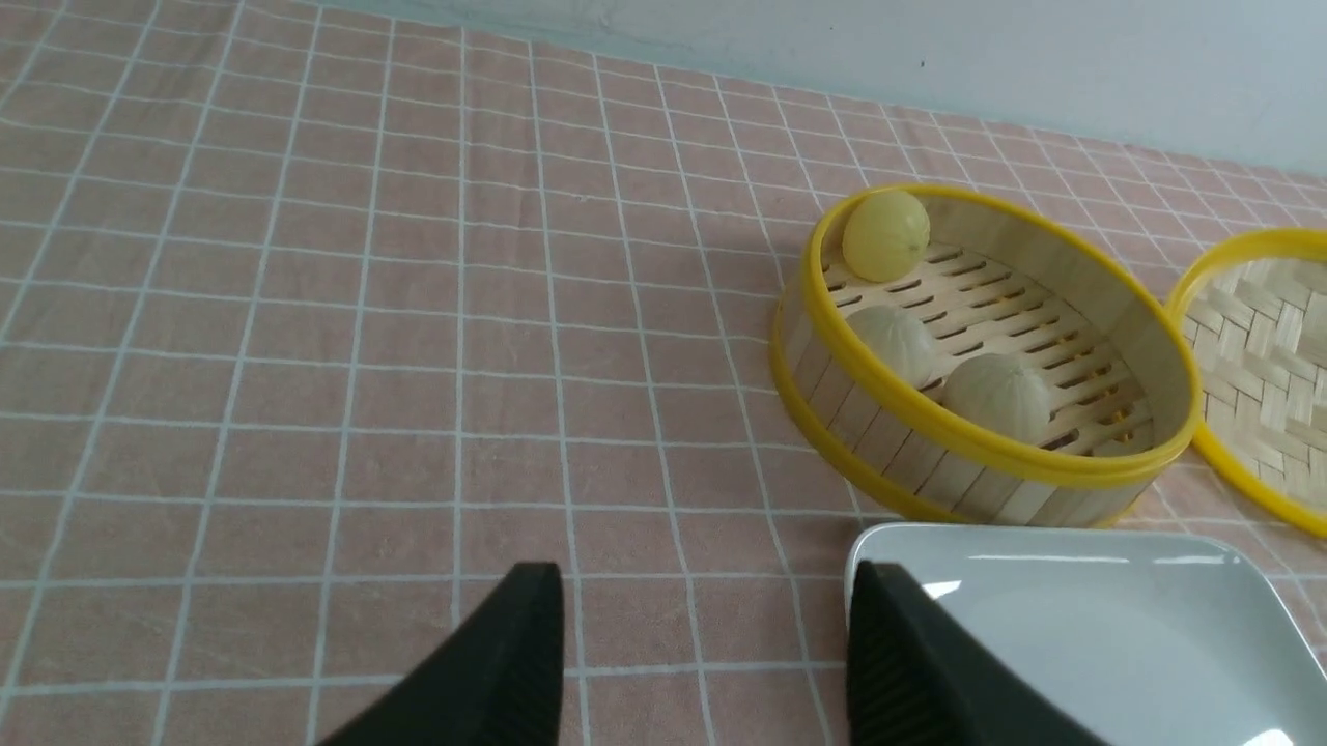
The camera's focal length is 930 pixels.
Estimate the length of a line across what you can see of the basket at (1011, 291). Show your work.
Real size ≈ 19.9 cm
Edges: (794, 282), (1171, 461)
Size in pixels = √((1171 − 794)² + (461 − 282)²) = 417 px
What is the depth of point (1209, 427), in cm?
56.8
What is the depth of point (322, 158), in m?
0.523
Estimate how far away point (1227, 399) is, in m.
0.587
